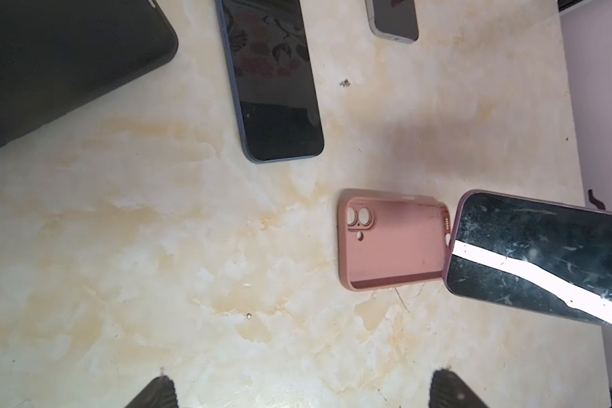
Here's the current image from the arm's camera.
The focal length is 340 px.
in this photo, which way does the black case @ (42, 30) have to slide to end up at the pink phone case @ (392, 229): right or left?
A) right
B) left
A)
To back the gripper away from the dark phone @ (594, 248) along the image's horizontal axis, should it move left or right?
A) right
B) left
B)
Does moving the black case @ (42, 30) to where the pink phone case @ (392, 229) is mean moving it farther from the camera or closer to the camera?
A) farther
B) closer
A)
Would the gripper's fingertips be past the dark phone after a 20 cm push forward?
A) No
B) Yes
B)
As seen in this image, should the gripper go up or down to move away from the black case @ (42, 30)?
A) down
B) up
A)
